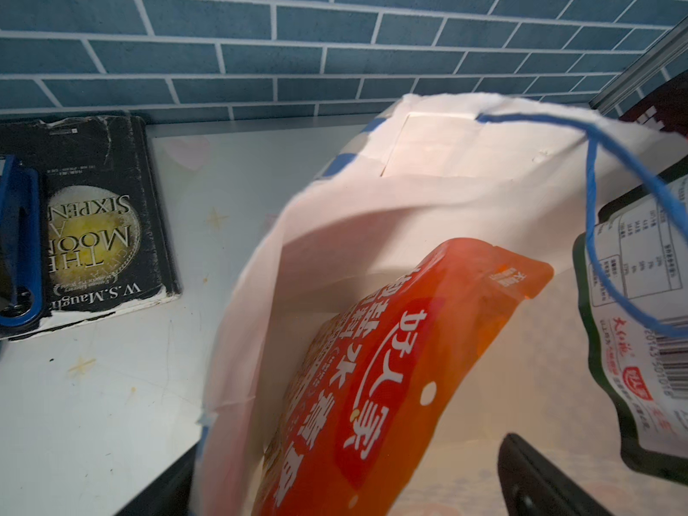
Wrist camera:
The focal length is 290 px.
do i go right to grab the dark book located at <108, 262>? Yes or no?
no
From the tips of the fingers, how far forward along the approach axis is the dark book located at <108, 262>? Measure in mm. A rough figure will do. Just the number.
210
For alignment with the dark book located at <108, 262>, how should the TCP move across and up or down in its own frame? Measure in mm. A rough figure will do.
left 258 / down 34
